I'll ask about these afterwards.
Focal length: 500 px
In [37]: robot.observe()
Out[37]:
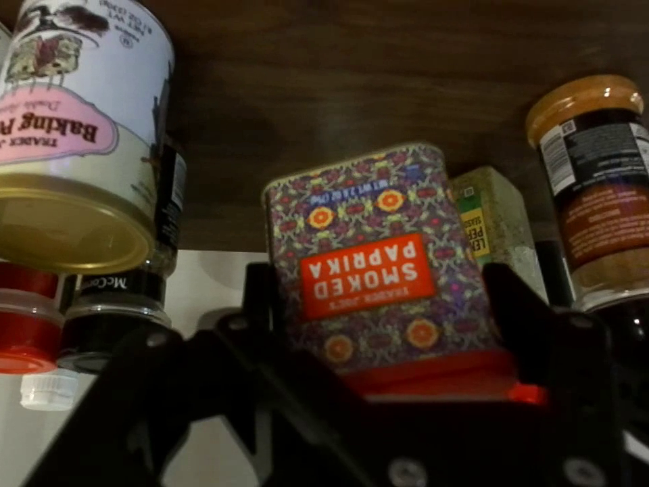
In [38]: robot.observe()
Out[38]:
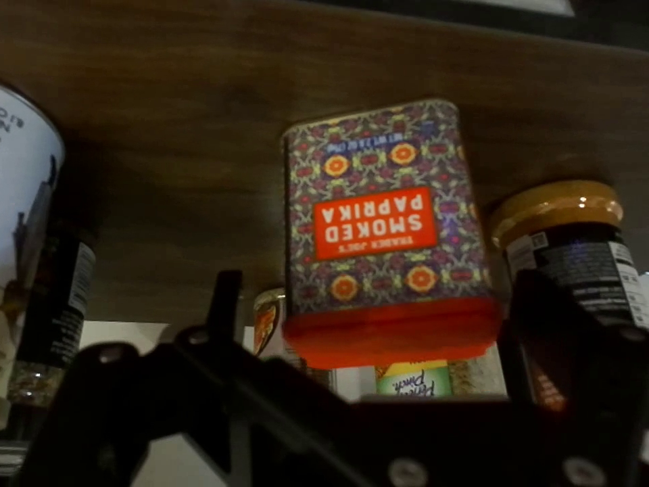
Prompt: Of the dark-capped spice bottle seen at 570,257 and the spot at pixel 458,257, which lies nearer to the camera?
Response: the spot at pixel 458,257

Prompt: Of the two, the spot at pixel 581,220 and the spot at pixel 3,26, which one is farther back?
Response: the spot at pixel 581,220

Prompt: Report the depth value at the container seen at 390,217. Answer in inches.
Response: 5.9 inches

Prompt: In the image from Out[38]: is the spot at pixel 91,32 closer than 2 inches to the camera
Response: no

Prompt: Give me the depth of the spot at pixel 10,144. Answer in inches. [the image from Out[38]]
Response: 5.9 inches

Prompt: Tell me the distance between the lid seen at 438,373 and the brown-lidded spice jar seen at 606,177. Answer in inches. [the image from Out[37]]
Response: 6.3 inches

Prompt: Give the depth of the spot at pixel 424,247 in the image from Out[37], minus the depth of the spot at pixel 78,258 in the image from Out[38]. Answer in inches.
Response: -3.3 inches

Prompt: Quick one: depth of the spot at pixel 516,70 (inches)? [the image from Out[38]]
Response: 6.4 inches

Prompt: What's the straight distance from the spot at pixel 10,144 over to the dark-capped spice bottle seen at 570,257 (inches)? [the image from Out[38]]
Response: 8.2 inches

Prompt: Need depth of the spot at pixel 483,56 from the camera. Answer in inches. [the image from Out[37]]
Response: 9.6 inches

